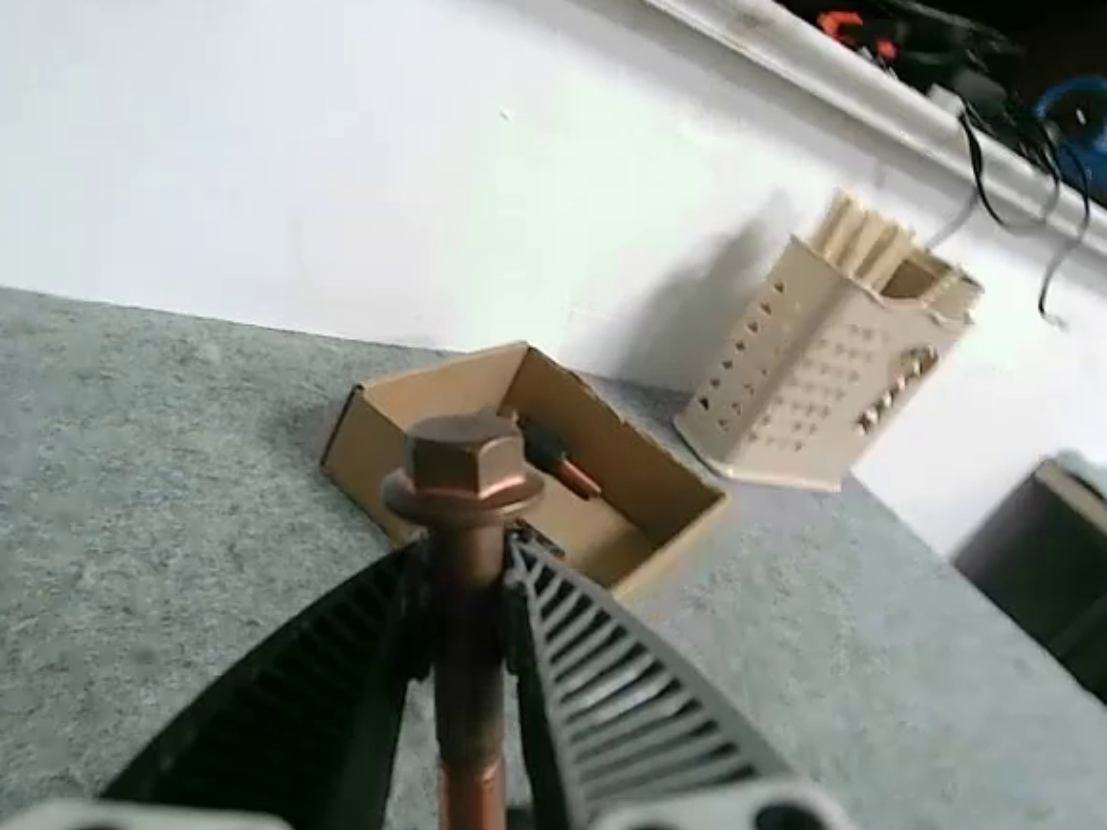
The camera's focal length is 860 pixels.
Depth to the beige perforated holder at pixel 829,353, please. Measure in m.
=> 0.602
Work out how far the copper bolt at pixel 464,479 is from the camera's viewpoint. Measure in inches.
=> 4.7
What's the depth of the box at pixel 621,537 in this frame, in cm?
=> 49.9
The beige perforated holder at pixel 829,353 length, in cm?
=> 21.3
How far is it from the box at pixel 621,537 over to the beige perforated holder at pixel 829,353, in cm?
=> 22.2
